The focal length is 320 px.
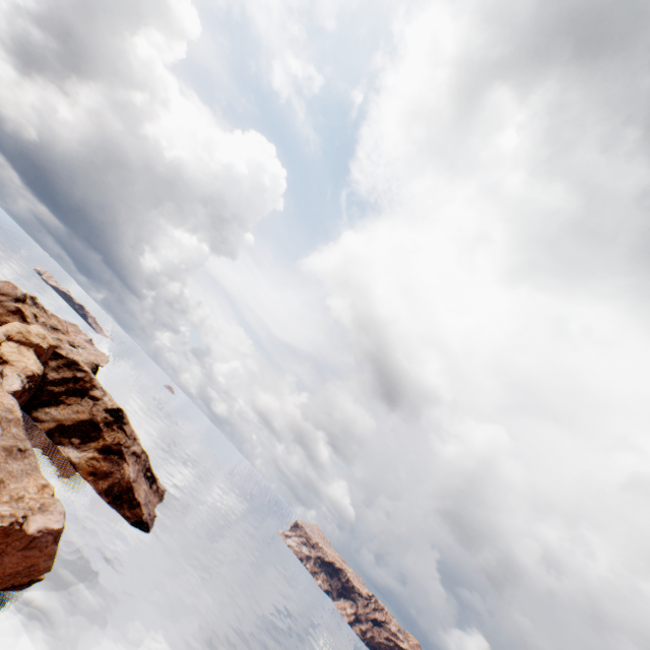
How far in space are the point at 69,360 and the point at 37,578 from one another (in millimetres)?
42186

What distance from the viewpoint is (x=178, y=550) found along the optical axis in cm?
6075

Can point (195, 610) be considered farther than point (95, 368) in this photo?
No

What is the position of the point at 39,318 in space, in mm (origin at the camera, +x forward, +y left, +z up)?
(66625, 58609, 1353)

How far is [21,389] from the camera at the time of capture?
44875 millimetres

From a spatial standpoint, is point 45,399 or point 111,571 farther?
point 45,399

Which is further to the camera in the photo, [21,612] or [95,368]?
[95,368]

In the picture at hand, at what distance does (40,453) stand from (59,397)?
12.1 meters

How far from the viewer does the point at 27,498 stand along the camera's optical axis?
26828 mm

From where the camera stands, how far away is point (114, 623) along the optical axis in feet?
115

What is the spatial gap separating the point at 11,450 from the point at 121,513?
105 ft

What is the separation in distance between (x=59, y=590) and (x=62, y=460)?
25.0 metres

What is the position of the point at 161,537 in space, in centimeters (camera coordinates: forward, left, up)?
(5944, 2981, -3891)

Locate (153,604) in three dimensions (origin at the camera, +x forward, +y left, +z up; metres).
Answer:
(42.91, 22.59, -36.94)

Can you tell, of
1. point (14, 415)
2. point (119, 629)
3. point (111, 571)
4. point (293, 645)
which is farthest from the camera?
point (293, 645)

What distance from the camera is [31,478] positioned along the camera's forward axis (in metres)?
29.3

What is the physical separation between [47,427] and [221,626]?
43556 mm

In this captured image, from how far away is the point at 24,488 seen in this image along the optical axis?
2775 cm

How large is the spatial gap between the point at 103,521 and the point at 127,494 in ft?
23.8

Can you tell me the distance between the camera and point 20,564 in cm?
2444

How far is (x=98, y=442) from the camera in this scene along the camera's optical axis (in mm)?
56594

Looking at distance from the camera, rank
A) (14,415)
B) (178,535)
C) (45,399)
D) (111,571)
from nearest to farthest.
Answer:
(14,415) < (111,571) < (45,399) < (178,535)

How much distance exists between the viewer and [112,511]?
5225 centimetres
